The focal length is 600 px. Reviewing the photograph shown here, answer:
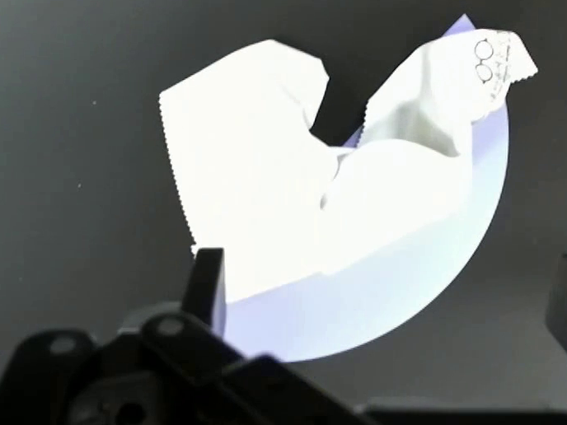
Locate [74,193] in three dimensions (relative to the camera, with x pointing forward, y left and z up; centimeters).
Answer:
(33.9, 11.8, 1.1)

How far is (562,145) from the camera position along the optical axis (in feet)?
1.189

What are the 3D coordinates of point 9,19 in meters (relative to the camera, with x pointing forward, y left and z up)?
(0.294, 0.135, 0.095)

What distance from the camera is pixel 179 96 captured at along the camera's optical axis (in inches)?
12.58

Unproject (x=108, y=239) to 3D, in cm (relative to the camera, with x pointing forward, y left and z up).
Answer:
(35.5, 10.3, -1.6)

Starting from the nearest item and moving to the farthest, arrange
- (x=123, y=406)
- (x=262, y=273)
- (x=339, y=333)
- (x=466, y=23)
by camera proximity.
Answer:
(x=123, y=406) → (x=466, y=23) → (x=262, y=273) → (x=339, y=333)

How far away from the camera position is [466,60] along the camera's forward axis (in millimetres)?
320

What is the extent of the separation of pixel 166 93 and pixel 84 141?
0.052 meters

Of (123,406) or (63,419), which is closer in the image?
(63,419)

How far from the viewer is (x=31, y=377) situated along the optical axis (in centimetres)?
9.9

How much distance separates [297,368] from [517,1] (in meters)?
0.266

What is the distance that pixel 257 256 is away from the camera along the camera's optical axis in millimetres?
371

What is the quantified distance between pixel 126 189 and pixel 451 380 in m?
0.268

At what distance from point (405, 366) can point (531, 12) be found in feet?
0.801

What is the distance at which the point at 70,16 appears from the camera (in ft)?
0.972

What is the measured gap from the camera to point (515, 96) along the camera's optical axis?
1.128ft

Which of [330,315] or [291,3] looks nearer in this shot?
[291,3]

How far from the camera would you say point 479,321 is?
0.418m

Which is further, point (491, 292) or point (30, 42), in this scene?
point (491, 292)

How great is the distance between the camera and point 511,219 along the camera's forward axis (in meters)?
0.382

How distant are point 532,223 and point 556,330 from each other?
24.4 centimetres

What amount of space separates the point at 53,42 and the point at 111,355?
0.765 ft

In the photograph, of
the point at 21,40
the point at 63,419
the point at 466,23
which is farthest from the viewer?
the point at 466,23
